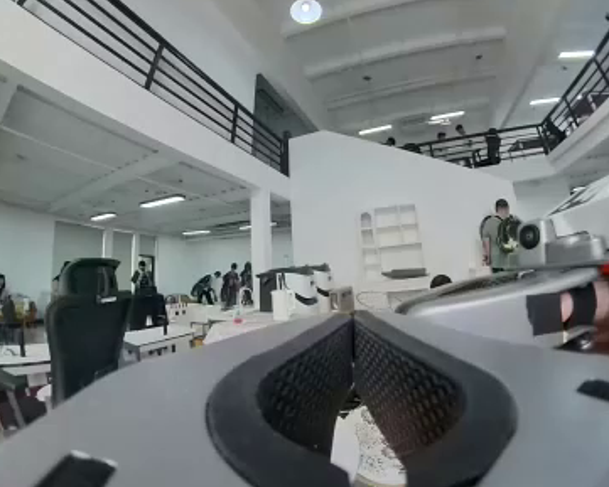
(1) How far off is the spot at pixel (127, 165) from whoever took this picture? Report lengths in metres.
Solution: 3.27m.
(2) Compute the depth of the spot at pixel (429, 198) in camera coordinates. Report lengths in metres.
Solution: 3.83m.
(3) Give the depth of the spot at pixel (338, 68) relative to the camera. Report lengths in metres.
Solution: 5.05m.
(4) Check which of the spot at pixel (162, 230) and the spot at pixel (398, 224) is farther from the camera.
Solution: The spot at pixel (162, 230).
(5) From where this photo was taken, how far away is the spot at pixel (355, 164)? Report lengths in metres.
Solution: 4.45m.
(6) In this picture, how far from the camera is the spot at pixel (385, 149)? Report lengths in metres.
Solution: 4.23m.
